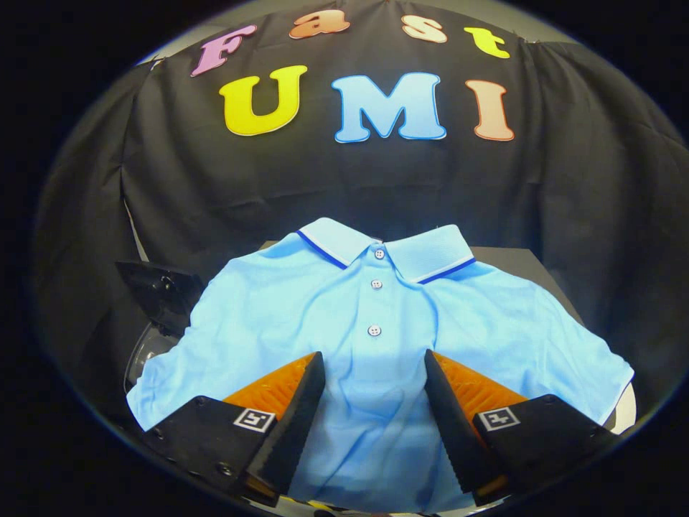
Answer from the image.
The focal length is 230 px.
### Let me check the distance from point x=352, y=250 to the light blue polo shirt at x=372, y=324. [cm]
10.1

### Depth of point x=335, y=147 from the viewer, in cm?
69.4

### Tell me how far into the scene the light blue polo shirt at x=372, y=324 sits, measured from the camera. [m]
0.163

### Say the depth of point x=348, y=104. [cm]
60.8

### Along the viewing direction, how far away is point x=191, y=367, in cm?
13.7

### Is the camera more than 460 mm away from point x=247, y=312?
no

